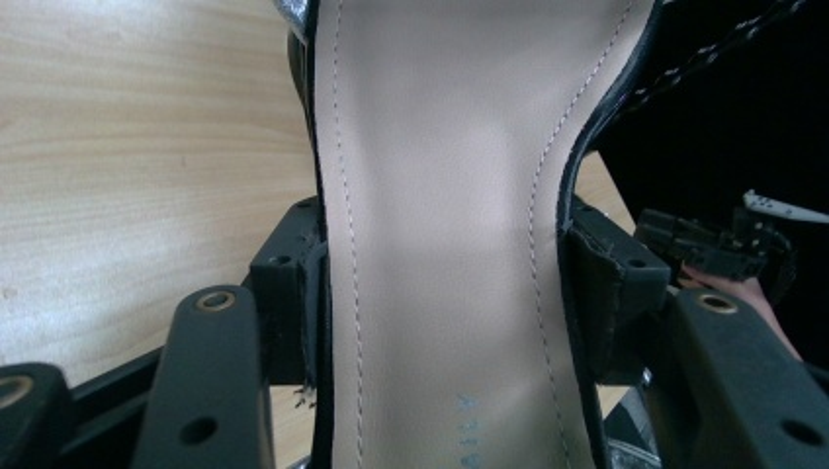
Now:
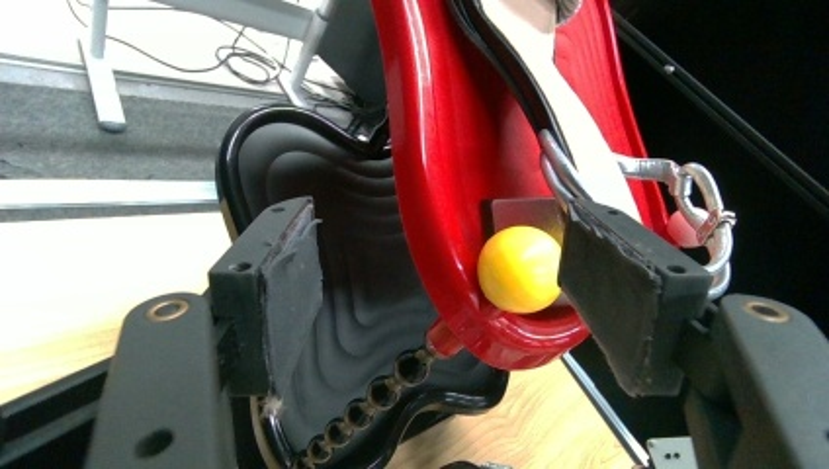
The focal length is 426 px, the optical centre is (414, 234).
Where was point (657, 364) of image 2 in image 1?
on the gripper
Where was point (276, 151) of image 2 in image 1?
out of view
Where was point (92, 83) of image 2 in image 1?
out of view
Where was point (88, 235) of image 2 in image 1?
out of view
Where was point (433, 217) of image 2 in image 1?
out of view
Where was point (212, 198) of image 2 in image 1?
out of view
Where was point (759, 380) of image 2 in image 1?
on the gripper
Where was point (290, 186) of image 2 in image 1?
out of view
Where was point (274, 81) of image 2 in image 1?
out of view
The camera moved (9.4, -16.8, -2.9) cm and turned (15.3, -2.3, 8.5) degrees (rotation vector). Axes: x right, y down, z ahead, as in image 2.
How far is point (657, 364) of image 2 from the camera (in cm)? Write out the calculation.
Same point in image 1: it moves with the camera, so can't triangulate
Estimated depth ~ 7.7 cm
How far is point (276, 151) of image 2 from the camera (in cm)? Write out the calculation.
Same point in image 1: out of view, so can't triangulate
Estimated depth ~ 34.1 cm
